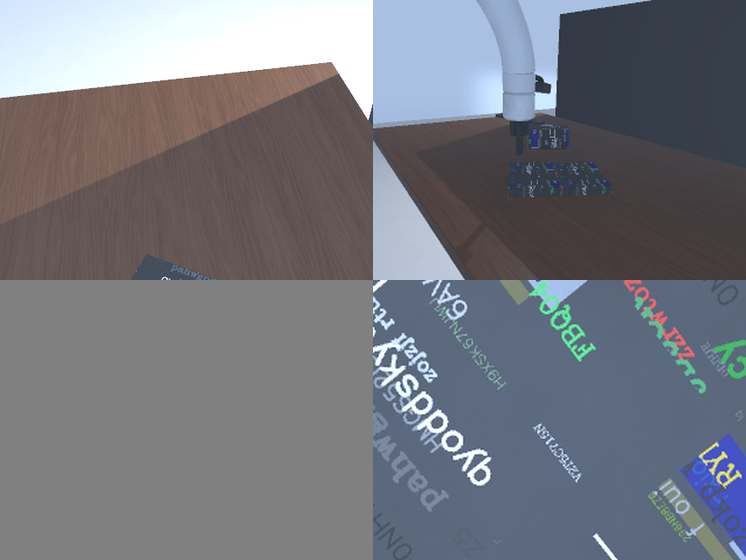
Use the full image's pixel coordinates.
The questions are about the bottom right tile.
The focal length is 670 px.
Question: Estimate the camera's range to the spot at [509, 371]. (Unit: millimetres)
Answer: The spot at [509, 371] sits about 198 millimetres away.

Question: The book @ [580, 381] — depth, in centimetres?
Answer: It's 20.0 centimetres away.

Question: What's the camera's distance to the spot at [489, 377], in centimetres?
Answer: Looks like 19.7 centimetres.

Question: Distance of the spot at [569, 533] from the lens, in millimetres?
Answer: I'd estimate 204 millimetres.

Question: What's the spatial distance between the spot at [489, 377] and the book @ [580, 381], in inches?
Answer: Best guess: 1.1 inches.

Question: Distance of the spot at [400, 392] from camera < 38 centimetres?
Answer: Yes

